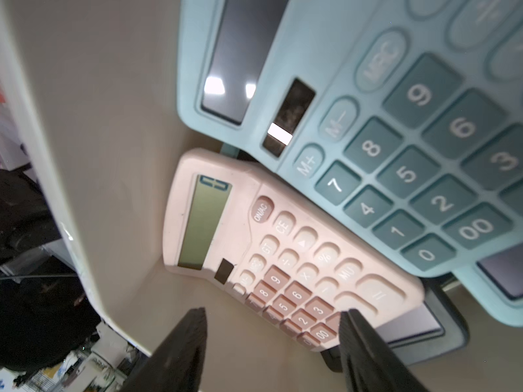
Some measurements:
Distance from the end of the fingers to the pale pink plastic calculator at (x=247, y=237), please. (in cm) 5cm.
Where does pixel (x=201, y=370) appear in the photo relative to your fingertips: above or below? Below.
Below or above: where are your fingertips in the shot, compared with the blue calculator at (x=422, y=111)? Below.
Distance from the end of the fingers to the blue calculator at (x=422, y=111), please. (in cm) 9cm.
